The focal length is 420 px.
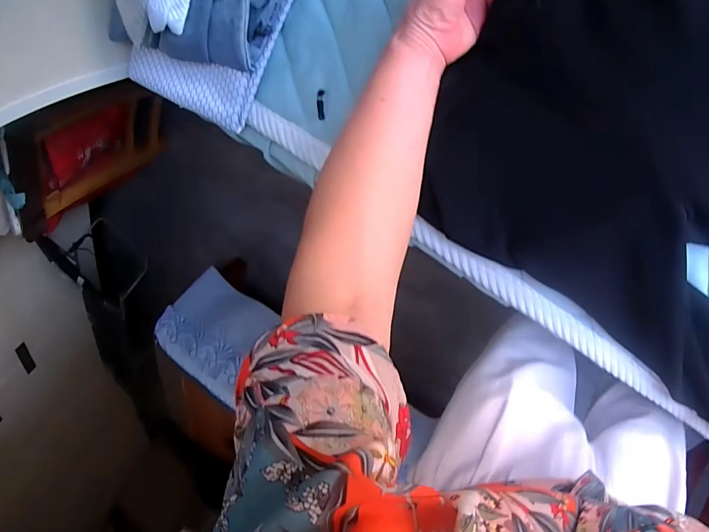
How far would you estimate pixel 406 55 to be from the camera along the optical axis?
0.922 feet

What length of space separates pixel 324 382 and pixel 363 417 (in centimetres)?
2.6

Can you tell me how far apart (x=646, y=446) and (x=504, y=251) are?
0.990 feet

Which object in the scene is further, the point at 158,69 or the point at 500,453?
the point at 158,69

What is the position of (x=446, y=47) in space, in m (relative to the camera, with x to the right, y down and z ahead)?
(0.062, -0.176, 0.294)

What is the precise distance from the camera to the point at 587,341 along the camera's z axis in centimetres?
40.5

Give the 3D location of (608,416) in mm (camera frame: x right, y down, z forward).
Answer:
(359, 219, 487)

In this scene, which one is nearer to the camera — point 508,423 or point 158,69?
point 508,423

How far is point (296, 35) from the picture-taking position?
0.414 meters

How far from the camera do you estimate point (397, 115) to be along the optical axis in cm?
27.9

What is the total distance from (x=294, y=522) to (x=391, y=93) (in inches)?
10.43

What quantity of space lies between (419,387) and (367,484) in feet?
3.824

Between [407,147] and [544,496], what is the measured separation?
242 millimetres

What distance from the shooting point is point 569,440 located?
1.236 ft

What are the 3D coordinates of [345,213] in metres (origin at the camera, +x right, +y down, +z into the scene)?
(-0.006, -0.033, 0.265)

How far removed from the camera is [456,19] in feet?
0.914

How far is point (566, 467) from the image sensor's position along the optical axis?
33.9 cm

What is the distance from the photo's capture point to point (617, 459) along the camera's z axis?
343mm

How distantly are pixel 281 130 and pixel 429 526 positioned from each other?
17.49 inches

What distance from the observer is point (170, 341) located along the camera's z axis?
1194mm
